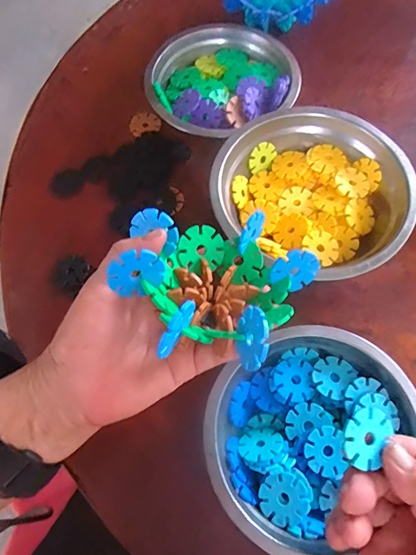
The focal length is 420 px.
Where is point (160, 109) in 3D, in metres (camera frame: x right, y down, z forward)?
(-0.044, -0.156, 0.387)

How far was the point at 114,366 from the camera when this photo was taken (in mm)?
241

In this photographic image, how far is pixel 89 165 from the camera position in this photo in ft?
1.36

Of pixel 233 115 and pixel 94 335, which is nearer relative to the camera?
pixel 94 335

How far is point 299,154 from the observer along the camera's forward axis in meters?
0.39

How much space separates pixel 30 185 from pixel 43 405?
244 millimetres

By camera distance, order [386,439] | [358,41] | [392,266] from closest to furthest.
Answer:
[386,439] < [392,266] < [358,41]

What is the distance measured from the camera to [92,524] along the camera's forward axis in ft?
1.36

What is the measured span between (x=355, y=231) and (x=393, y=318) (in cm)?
7.8

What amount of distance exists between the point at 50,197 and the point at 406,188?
31.8cm

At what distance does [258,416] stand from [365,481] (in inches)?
3.94

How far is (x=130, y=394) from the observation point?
24.3 centimetres

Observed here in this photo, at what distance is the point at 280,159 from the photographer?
39.1 cm

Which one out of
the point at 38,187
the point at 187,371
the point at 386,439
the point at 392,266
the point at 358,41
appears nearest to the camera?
the point at 386,439

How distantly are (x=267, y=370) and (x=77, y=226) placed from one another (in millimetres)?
220

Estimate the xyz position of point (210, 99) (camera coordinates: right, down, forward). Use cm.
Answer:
(0.2, -16.9, 39.5)

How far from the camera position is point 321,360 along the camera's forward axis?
30.9 centimetres

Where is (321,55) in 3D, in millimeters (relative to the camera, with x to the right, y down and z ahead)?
(124, -242, 455)

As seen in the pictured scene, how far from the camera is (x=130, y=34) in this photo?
0.47 m

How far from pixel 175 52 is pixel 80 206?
7.12 inches

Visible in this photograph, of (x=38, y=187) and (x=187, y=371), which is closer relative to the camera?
(x=187, y=371)

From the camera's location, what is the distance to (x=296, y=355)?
0.31 meters
